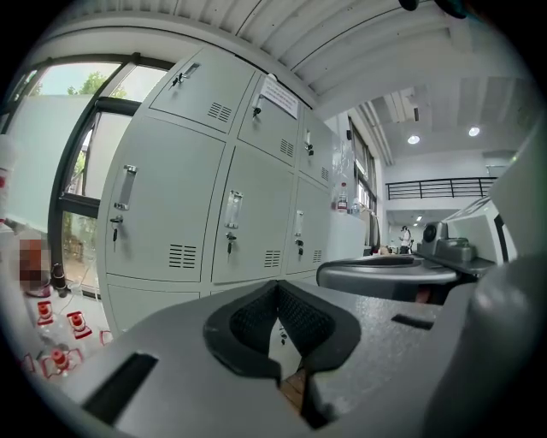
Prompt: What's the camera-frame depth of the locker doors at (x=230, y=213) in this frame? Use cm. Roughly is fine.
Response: Seen from the camera, the locker doors at (x=230, y=213) lies at a depth of 37 cm.

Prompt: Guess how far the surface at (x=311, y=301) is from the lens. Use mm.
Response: The z-distance from the camera to the surface at (x=311, y=301) is 68 mm.

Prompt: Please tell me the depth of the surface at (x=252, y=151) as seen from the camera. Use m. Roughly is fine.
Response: From the lens, the surface at (x=252, y=151) is about 0.41 m away.

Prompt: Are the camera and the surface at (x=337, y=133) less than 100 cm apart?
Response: no

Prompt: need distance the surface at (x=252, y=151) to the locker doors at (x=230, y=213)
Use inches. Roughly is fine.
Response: The vector from the surface at (x=252, y=151) to the locker doors at (x=230, y=213) has a length of 9 in.

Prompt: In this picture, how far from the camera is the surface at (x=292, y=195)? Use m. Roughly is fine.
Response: From the viewpoint of this photo, the surface at (x=292, y=195) is 0.52 m away.

